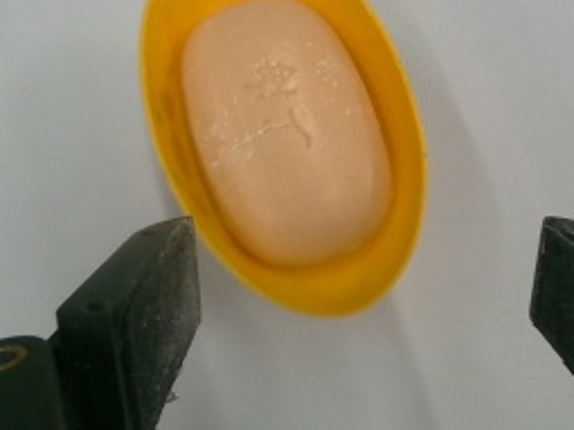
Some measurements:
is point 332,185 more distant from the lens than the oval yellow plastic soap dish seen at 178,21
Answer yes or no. No.
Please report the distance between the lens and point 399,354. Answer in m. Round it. 0.17 m.
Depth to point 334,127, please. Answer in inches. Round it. 6 in.
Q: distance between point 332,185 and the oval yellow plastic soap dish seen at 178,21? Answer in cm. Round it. 8 cm.
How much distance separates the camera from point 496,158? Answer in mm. 191 mm.
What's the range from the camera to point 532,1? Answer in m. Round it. 0.21 m.
